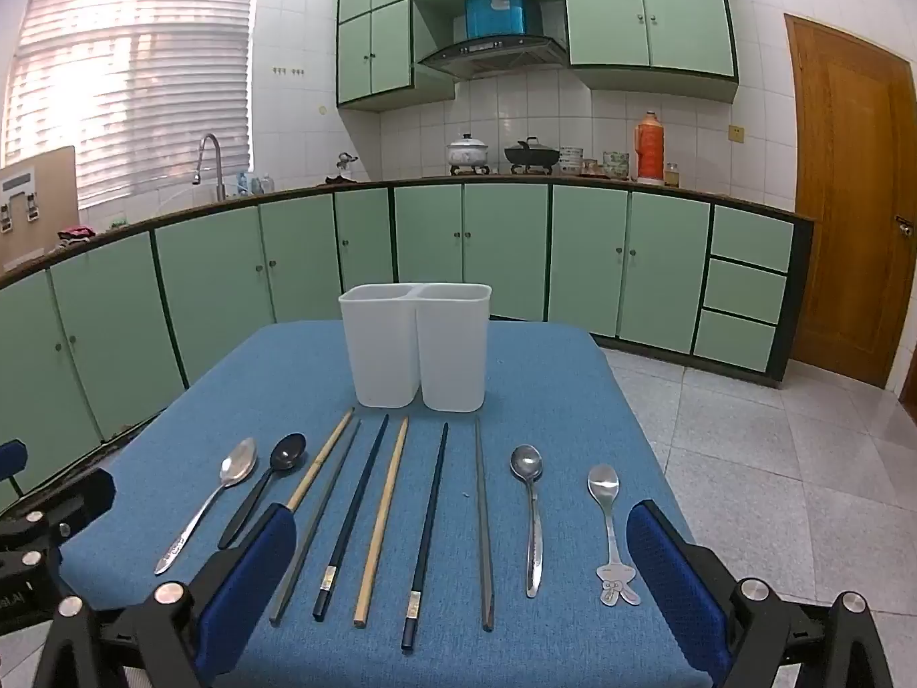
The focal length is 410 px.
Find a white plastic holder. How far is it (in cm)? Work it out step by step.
Position in the image: (427, 347)
Edge pixels: (345, 343), (487, 349)
Size in the image = sqrt((487 - 345)^2 + (349 - 343)^2) = 142 px
Real size ≈ 14.5 cm
Depth = focal length * real size / size in the image = 410 * 14.5 / 142 = 41.9 cm
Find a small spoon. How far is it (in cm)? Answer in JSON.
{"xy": [608, 534], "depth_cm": 27.2}
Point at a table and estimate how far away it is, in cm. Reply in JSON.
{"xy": [528, 680], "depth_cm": 18.0}
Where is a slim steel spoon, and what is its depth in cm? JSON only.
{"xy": [529, 506], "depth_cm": 30.2}
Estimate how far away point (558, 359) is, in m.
0.541
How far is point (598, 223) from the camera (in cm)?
163.0
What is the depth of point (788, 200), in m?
1.463
